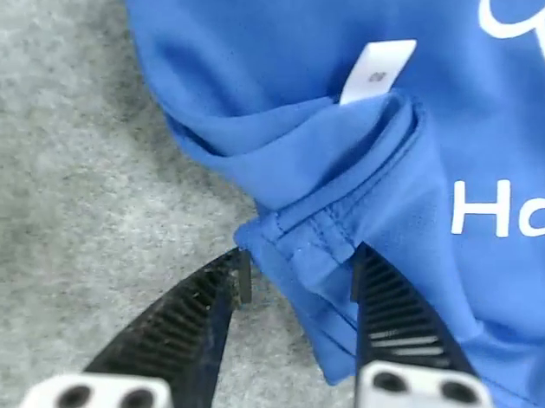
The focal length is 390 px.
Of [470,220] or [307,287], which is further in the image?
[470,220]

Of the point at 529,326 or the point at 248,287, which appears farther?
the point at 529,326

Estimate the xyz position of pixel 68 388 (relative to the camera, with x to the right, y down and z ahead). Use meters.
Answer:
(-0.038, 0.034, 0.073)

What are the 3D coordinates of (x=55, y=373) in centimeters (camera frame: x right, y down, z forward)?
(-8.6, 6.7, 15.6)

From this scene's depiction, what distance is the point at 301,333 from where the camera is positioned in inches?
6.53

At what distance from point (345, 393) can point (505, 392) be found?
0.218 ft

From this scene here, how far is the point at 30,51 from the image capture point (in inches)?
4.33

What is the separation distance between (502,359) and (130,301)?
0.495 feet

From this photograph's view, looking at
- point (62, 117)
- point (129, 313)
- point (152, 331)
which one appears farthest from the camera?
point (129, 313)

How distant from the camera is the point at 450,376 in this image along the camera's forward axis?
78 millimetres

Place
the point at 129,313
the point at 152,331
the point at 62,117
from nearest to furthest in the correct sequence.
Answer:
1. the point at 152,331
2. the point at 62,117
3. the point at 129,313

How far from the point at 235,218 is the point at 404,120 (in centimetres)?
6.5

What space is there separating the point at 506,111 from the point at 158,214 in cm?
12.4

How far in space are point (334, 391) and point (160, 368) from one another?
0.123 m

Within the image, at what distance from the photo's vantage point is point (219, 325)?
108 millimetres

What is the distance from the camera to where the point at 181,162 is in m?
0.129

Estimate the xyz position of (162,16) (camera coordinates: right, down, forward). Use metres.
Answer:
(-0.030, -0.051, 0.107)

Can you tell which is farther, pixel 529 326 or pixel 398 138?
pixel 529 326

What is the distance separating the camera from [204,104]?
121mm

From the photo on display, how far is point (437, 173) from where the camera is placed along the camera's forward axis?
0.423ft

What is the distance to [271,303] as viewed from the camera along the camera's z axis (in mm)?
157

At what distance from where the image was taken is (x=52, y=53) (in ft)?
0.364

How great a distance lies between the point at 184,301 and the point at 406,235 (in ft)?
0.250
